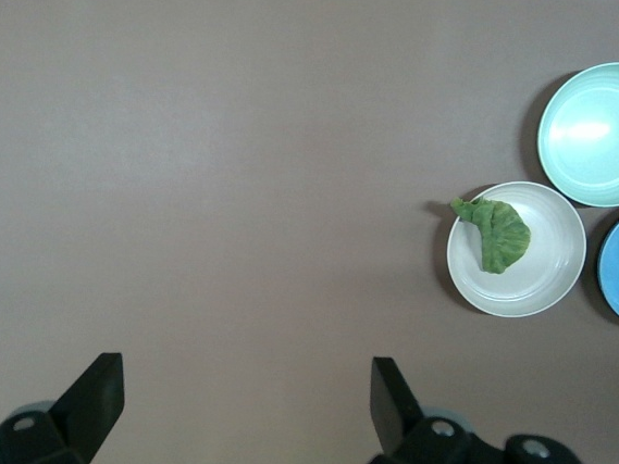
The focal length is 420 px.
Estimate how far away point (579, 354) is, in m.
0.639
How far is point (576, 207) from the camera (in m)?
0.615
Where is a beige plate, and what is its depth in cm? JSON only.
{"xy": [547, 274], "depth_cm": 61.8}
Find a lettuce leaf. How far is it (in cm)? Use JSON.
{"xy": [494, 233], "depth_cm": 60.6}
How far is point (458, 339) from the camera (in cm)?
64.2
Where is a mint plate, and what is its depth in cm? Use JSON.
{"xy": [585, 133], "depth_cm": 59.7}
